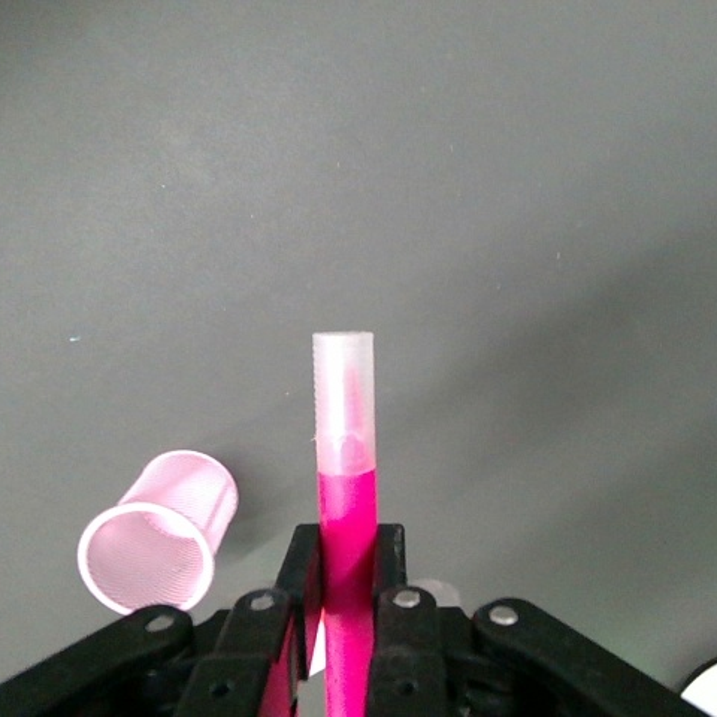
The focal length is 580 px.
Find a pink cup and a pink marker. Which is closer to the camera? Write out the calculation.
Pink cup: at (148, 548), depth: about 44.4 cm
Pink marker: at (341, 354), depth: about 14.7 cm
Compare the depths: 14.7 < 44.4
Answer: pink marker
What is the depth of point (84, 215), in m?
0.421
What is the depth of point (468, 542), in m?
0.504
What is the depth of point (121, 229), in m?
0.424
